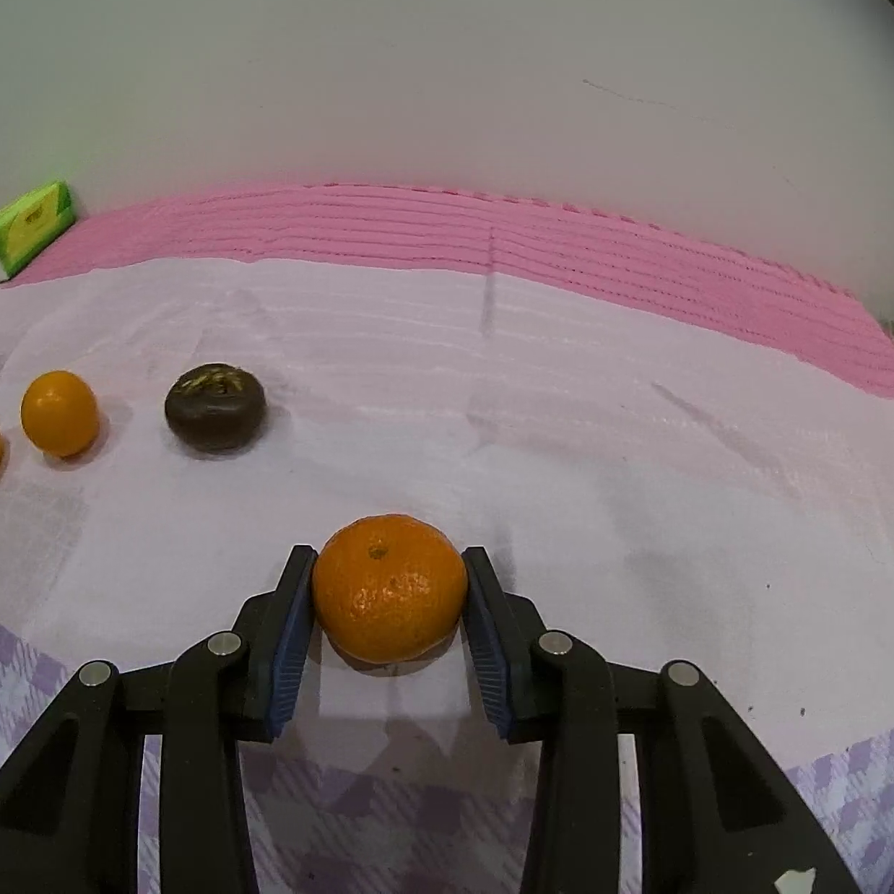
Input: Looking at the picture, what's the actual width of the mandarin at pixel (x=390, y=591) in centimeters?
Output: approximately 3.6 cm
Input: how far away is the mangosteen at pixel (x=214, y=409) from the camera in this shot
(Unit: centimeters)
Output: approximately 14.6 cm
Input: How do the tablecloth at pixel (x=534, y=404) and the mandarin at pixel (x=390, y=591) compare, which is closer to the camera?
Output: the mandarin
